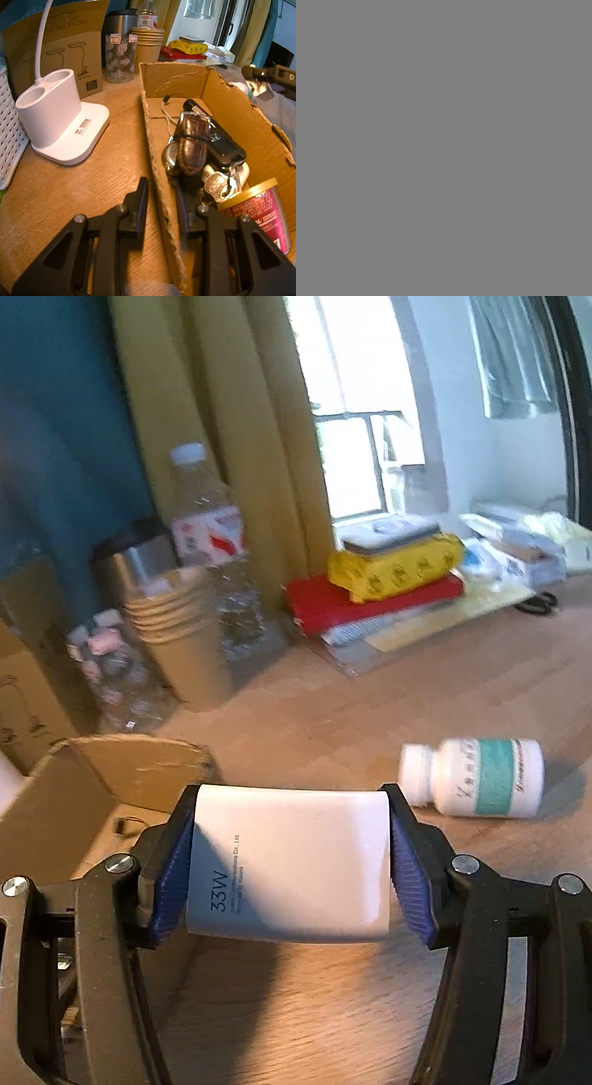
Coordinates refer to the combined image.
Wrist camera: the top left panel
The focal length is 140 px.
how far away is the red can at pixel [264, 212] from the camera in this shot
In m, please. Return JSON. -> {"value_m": 0.06}
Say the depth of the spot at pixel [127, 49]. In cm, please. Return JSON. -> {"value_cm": 21}
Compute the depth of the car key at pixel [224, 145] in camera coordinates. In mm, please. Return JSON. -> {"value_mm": 120}
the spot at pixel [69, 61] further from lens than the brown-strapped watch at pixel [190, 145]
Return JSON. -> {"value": true}
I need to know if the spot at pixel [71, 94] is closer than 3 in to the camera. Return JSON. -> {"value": false}
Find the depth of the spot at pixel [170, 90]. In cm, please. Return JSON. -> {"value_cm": 22}
